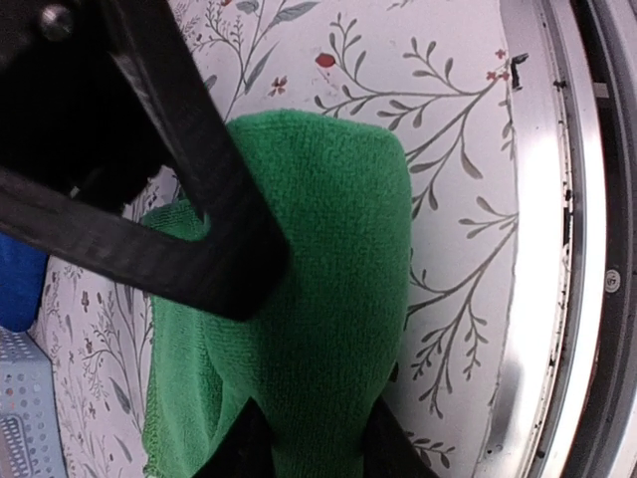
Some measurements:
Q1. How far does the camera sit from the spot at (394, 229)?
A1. about 3.2 inches

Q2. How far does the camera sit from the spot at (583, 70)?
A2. about 3.8 inches

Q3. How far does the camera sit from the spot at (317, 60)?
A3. about 5.5 inches

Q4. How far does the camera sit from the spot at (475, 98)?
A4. about 4.1 inches

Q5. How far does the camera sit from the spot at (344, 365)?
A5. about 3.0 inches

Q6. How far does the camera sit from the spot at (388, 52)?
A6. about 4.8 inches

